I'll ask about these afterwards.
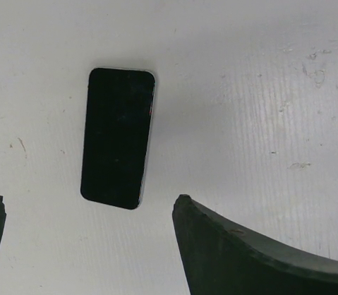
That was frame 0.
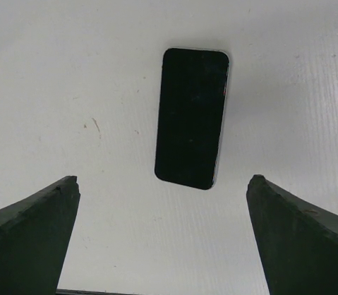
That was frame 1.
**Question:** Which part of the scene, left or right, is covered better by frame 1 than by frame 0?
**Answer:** left

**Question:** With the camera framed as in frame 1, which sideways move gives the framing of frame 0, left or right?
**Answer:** right

